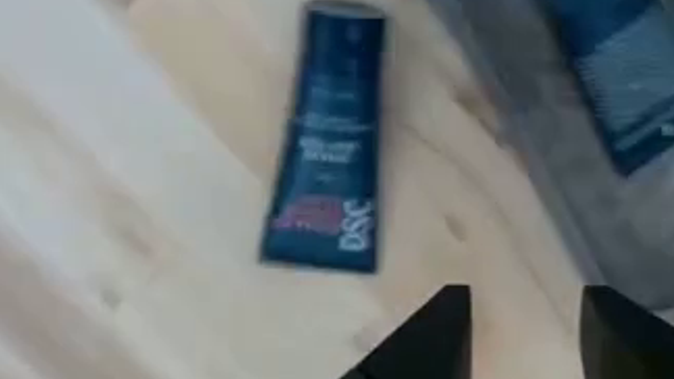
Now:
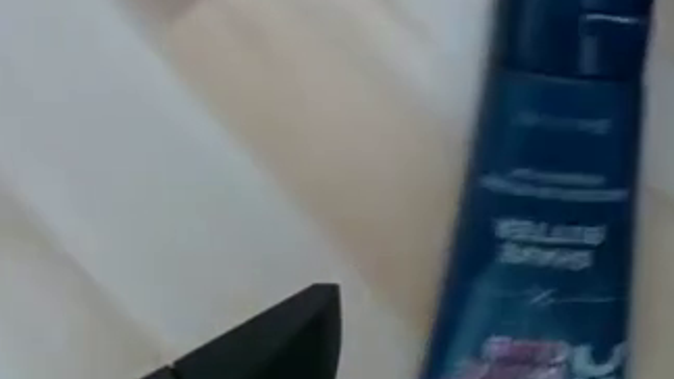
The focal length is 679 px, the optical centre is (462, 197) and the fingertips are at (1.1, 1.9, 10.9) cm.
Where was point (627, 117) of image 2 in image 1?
[365, 88]
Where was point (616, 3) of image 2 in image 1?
[363, 39]
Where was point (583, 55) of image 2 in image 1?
[346, 64]
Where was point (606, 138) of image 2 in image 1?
[357, 102]
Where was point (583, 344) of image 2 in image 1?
[349, 200]
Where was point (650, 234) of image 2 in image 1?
[389, 137]
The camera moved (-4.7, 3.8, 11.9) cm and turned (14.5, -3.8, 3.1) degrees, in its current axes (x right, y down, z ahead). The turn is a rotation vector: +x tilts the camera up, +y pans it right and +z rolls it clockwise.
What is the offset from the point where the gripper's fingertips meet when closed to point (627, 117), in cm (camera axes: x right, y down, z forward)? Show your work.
Same point in image 1: (365, 88)
Lens distortion: small
Without the rotation = (365, 88) rotated by (-14.5, 3.8, -3.1) degrees = (410, 265)
Disparity in x = 410 - 627 = -217 px
Pixels from centre = 410 - 462 = -52 px
Depth = (focal length · move right - pixels from centre · move ahead) / disparity = (679 · (-4.7) - (-52) · 11.9) / (-217) = (-3191.3 - (-618.8)) / (-217) = -2572.5 / (-217) = 11.9 cm
Right of the camera = (x - centre x) · depth / focal length = (627 - 462) · 11.9 / 679 = 2.9 cm
Down from the camera = (y - centre y) · depth / focal length = (117 - 197) · 11.9 / 679 = -1.4 cm
Offset = (right, down, depth) - fingertips = (2.9, -1.4, 11.9) - (1.1, 1.9, 10.9) = (1.8, -3.3, 1.0) cm
Between the fingers? no
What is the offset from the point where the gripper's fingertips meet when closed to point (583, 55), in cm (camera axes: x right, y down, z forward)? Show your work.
Same point in image 1: (346, 64)
Lens distortion: small
Without the rotation = (346, 64) rotated by (-14.5, 3.8, -3.1) degrees = (391, 243)
Disparity in x = 391 - 583 = -192 px
Pixels from centre = 391 - 462 = -71 px
Depth = (focal length · move right - pixels from centre · move ahead) / disparity = (679 · (-4.7) - (-71) · 11.9) / (-192) = (-3191.3 - (-844.9)) / (-192) = -2346.4 / (-192) = 12.2 cm
Right of the camera = (x - centre x) · depth / focal length = (583 - 462) · 12.2 / 679 = 2.2 cm
Down from the camera = (y - centre y) · depth / focal length = (55 - 197) · 12.2 / 679 = -2.6 cm
Offset = (right, down, depth) - fingertips = (2.2, -2.6, 12.2) - (1.1, 1.9, 10.9) = (1.1, -4.5, 1.3) cm
Between the fingers? no
